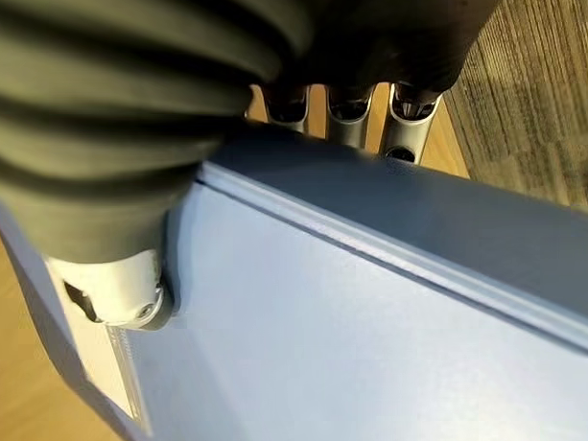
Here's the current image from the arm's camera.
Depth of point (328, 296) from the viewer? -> 6.1 cm from the camera.
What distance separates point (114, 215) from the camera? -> Close to 6.2 cm.
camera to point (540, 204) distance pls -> Roughly 7.9 cm.
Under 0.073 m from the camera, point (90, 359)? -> nope
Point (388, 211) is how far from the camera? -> Estimated at 6.2 cm.
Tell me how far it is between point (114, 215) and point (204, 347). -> Just about 5.0 cm.
